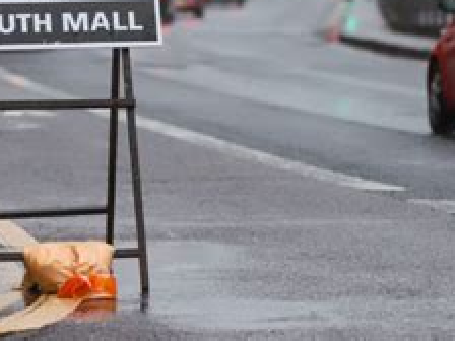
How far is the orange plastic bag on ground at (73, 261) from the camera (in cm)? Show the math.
Edges: (24, 267), (112, 265)
Actual size ≈ 32.1 cm
Apparent size = √((112 - 24)² + (267 - 265)²) = 88 px
Focal length ≈ 2850 px
Distance from the camera = focal length · actual size / apparent size = 2850 · 32.1 / 88 = 1039.6 cm
